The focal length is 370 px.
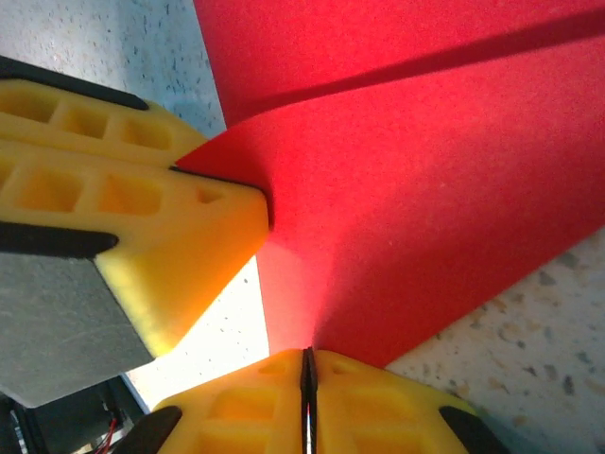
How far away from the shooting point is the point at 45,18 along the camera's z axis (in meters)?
0.20

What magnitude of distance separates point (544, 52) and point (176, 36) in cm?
9.5

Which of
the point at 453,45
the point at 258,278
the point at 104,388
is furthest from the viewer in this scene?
the point at 104,388

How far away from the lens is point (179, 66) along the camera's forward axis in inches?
4.20

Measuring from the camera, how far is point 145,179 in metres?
0.07

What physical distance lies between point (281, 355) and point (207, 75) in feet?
0.24

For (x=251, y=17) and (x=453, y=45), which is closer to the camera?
(x=453, y=45)

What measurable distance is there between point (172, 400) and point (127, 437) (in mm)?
10

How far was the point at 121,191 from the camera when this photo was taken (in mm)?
71

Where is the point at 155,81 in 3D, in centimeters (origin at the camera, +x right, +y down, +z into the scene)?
(-4.9, -4.9, 12.1)

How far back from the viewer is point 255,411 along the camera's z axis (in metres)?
0.07

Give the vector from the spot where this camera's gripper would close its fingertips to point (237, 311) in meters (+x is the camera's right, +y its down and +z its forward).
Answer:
(-0.023, -0.008, 0.029)

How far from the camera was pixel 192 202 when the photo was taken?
0.235ft

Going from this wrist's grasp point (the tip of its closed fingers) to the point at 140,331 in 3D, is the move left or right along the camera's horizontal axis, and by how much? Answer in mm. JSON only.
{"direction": "left", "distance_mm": 33}

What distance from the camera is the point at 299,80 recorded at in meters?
0.07

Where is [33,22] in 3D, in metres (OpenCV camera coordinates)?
(-0.163, -0.126, 0.222)

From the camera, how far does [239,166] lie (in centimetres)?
8.0

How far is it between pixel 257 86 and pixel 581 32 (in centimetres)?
5.9

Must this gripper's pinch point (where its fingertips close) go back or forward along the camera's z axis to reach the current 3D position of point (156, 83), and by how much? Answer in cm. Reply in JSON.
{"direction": "forward", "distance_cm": 2.8}

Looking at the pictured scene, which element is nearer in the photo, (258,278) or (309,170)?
(309,170)

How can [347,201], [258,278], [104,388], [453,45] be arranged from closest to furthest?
[453,45] → [347,201] → [258,278] → [104,388]

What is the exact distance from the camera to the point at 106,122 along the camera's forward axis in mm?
82

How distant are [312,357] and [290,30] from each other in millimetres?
67

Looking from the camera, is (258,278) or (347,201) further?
(258,278)

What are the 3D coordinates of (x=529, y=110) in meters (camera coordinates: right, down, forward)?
(0.027, -0.014, 0.044)

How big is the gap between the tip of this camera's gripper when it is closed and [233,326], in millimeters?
44

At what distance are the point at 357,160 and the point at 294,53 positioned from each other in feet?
0.08
